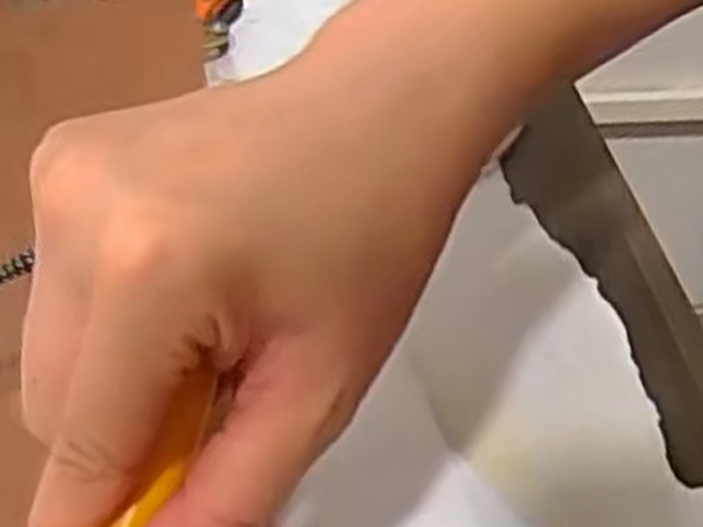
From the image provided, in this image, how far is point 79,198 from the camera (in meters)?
0.22

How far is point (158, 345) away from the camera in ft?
0.71

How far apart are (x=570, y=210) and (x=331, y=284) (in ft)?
0.69

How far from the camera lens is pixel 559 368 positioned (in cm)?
37.2

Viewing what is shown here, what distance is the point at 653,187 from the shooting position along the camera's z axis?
1111 millimetres

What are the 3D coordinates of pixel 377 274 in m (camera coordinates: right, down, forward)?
(0.005, 0.002, 0.241)

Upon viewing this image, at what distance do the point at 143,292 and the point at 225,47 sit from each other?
0.27m

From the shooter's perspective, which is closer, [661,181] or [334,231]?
[334,231]

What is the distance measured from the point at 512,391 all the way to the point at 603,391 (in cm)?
3.0

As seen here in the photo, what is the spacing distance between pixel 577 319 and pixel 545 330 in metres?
0.01

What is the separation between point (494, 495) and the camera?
0.33m

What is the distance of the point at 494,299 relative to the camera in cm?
39.2

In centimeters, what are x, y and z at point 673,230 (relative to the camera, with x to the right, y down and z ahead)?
(31.5, -3.4, 116.2)

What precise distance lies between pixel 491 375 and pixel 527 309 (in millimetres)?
36

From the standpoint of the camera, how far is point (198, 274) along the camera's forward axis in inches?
8.32

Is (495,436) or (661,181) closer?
(495,436)

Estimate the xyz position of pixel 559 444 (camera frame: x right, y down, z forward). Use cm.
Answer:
(6.1, 5.3, 34.7)

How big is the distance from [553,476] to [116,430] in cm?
15.7

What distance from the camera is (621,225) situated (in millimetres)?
425

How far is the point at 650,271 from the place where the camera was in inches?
16.16

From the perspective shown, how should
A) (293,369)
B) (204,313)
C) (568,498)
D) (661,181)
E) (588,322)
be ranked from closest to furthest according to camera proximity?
(204,313)
(293,369)
(568,498)
(588,322)
(661,181)

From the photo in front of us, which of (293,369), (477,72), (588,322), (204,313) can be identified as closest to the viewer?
(204,313)

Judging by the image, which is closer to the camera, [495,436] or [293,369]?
[293,369]
